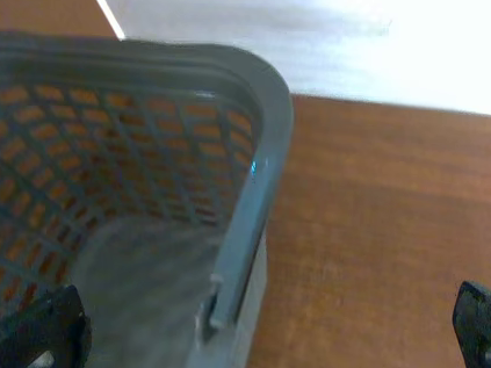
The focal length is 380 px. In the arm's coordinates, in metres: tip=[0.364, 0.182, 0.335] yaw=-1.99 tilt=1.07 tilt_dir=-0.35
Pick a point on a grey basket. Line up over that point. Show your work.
Grey basket: at (262, 113)
Spot straight below the gripper: below the picture
Gap right in the picture ~ -0.013 m
Gap up in the picture ~ 0.128 m
Picture right, in the arm's axes = (cos(yaw), sin(yaw)) = (cos(-1.99), sin(-1.99)) = (-0.407, -0.913)
Picture up, in the arm's axes = (-sin(yaw), cos(yaw)) = (0.913, -0.407)
Move = gap right * picture right + gap up * picture up = -0.013 * (-0.407, -0.913) + 0.128 * (0.913, -0.407) = (0.122, -0.040) m
New position = tip + move = (0.364, 0.182) + (0.122, -0.040) = (0.486, 0.142) m
Length of the move = sqrt(0.122**2 + (-0.040)**2) = 0.128 m
Lined up before the move (within 0.02 m)? 0.128 >= 0.02, so no
